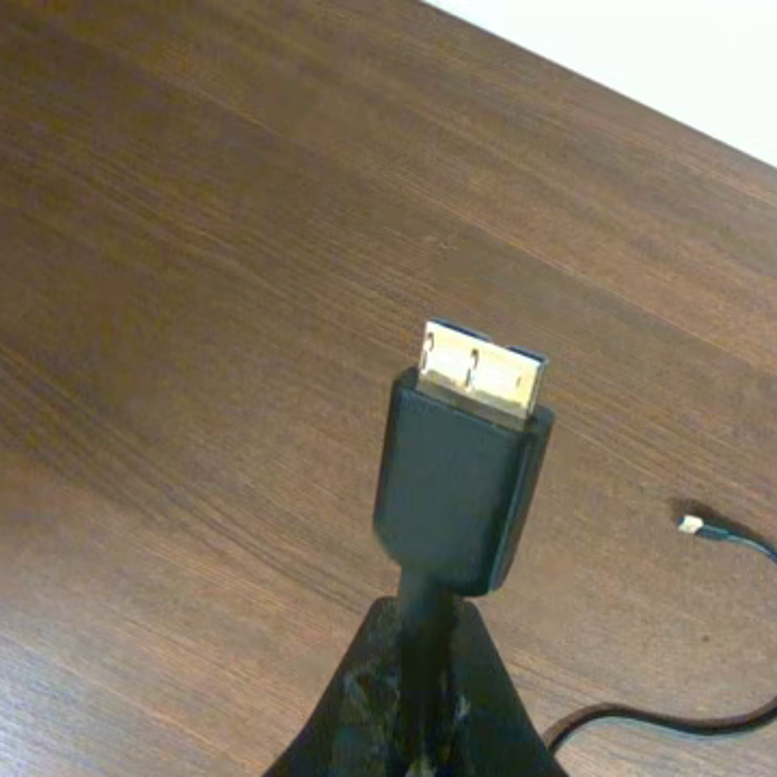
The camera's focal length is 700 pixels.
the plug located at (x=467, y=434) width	1.8 centimetres.
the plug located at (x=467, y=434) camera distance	7.9 centimetres.
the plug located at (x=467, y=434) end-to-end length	2.9 centimetres.
